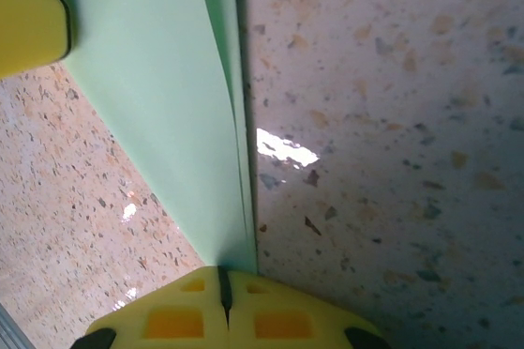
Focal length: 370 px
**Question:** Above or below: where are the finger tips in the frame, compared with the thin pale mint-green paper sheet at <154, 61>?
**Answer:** below

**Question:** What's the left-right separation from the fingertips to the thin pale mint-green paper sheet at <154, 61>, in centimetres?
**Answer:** left by 1.7

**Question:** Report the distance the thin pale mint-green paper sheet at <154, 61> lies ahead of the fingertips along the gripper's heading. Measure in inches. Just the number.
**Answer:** 0.6

